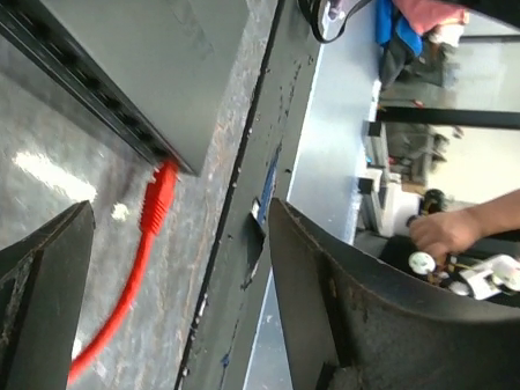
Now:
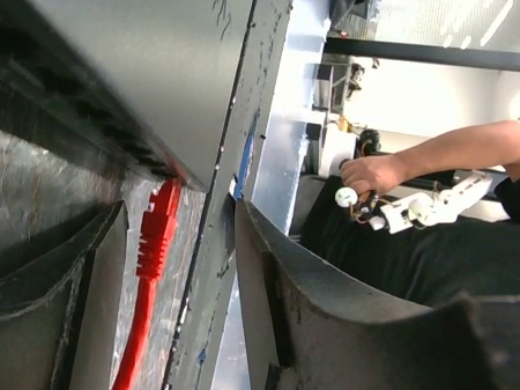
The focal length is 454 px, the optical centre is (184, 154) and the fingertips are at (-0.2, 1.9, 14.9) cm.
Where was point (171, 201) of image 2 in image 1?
[168, 172]
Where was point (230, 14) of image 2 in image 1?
[212, 44]
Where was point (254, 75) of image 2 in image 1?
[274, 114]
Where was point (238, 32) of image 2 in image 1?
[225, 60]
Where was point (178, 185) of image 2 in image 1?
[173, 163]
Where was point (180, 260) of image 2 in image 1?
[196, 254]
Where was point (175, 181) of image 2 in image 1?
[170, 161]
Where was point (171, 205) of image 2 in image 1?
[168, 175]
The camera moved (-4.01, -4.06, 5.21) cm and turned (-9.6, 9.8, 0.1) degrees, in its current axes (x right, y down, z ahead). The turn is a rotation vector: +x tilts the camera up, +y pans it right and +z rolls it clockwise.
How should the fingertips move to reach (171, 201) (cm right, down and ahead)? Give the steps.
Same point in image 1: (168, 172)
Lens distortion: small
Without the rotation = (168, 172) rotated by (9.6, -9.8, -0.1) degrees = (88, 95)
Parallax in y = 95 - 201 = -106 px
Pixels from centre = 95 - 154 = -59 px
Depth = (focal length × move down - pixels from centre × move ahead) / parallax = (454 × (-4.06) - (-59) × 5.21) / (-106) = (-1843.24 - (-307.39)) / (-106) = -1535.85 / (-106) = 14.5 cm
Right of the camera = (x - centre x) × depth / focal length = (171 - 184) × 14.5 / 454 = -0.4 cm
Down from the camera = (y - centre y) × depth / focal length = (201 - 154) × 14.5 / 454 = 1.5 cm
Offset = (right, down, depth) - fingertips = (-0.4, 1.5, 14.5) - (-0.2, 1.9, 14.9) = (-0.2, -0.4, -0.4) cm
Between the fingers? yes
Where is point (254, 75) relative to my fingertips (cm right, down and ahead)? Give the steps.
Same point in image 1: (274, 114)
Lens distortion: small
Without the rotation = (274, 114) rotated by (9.6, -9.8, -0.1) degrees = (196, 37)
Parallax in x = 196 - 254 = -58 px
Pixels from centre = 196 - 184 = 12 px
Depth = (focal length × move right - pixels from centre × move ahead) / parallax = (454 × (-4.01) - 12 × 5.21) / (-58) = (-1820.54 - 62.52) / (-58) = -1883.06 / (-58) = 32.5 cm
Right of the camera = (x - centre x) × depth / focal length = (254 - 184) × 32.5 / 454 = 5.0 cm
Down from the camera = (y - centre y) × depth / focal length = (75 - 154) × 32.5 / 454 = -5.7 cm
Offset = (right, down, depth) - fingertips = (5.0, -5.7, 32.5) - (-0.2, 1.9, 14.9) = (5.2, -7.6, 17.6) cm
Between the fingers? no
